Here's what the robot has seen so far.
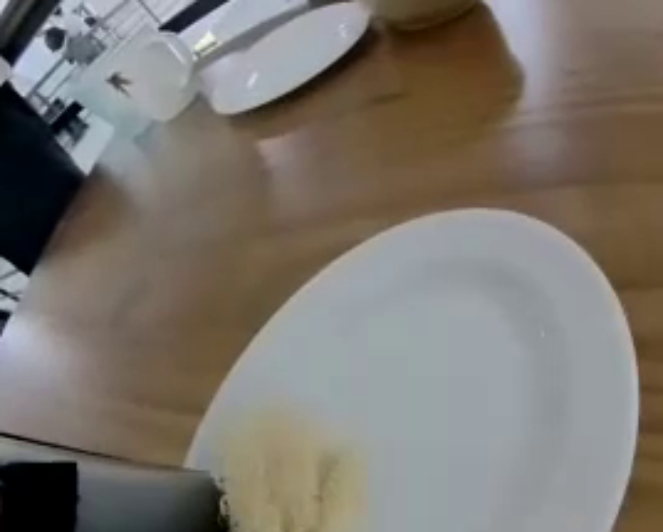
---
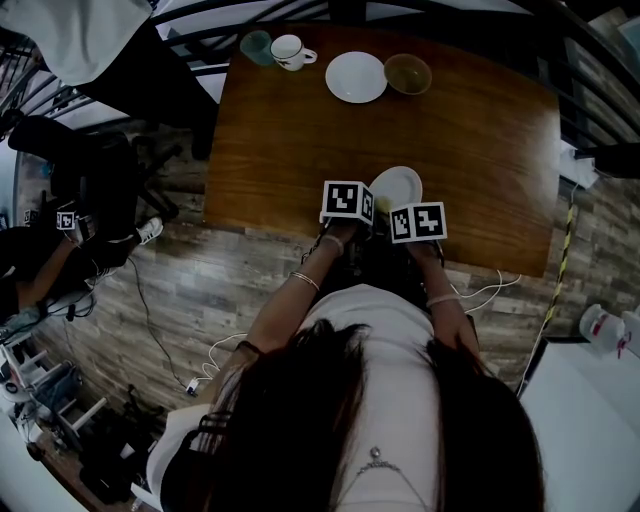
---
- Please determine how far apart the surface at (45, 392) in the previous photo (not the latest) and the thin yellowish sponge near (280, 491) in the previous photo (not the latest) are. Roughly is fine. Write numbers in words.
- two hundred fifty-seven millimetres
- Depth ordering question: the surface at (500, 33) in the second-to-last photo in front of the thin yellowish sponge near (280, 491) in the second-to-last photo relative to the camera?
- no
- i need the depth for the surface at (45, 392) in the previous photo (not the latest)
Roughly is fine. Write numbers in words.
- two hundred twenty-five millimetres
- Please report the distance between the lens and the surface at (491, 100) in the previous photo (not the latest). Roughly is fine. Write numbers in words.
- one hundred eighty-two millimetres
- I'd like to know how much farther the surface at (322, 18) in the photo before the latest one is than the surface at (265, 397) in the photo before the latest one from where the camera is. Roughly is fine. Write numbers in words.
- one hundred ninety-one millimetres
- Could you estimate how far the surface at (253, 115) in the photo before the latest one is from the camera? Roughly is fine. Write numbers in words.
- two hundred eighty-nine millimetres
